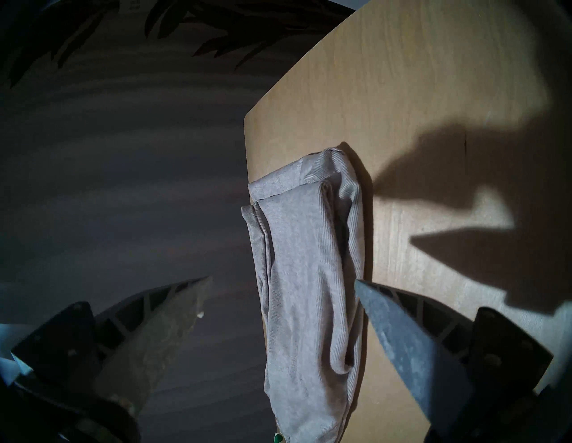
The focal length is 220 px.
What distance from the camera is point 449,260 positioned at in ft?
0.376

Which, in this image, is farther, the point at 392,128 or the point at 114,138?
the point at 114,138

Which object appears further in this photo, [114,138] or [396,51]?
[114,138]

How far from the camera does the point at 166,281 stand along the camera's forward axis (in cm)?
85.8

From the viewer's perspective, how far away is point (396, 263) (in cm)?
15.1

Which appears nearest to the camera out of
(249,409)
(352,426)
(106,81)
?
(352,426)

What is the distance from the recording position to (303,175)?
8.49 inches

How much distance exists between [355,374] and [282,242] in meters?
0.181

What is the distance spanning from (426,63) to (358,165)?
0.085 metres

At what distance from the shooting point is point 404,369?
67 millimetres

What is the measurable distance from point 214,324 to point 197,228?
0.461 meters

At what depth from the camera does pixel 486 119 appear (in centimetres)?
8.5

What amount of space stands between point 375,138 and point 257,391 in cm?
143.9

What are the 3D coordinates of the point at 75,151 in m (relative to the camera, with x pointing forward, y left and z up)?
(0.676, 0.778, 0.255)

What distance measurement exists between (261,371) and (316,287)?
123.3 cm

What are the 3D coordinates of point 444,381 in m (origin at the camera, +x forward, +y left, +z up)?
(0.048, -0.045, -0.045)

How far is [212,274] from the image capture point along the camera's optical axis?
936 mm

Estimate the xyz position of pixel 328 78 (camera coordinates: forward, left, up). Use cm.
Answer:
(18.6, -4.1, 12.9)

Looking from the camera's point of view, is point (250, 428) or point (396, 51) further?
point (250, 428)

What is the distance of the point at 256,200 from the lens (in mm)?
362

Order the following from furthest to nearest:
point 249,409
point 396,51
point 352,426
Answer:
point 249,409 > point 352,426 > point 396,51

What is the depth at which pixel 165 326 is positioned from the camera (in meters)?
0.073

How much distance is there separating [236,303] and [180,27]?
4.109ft
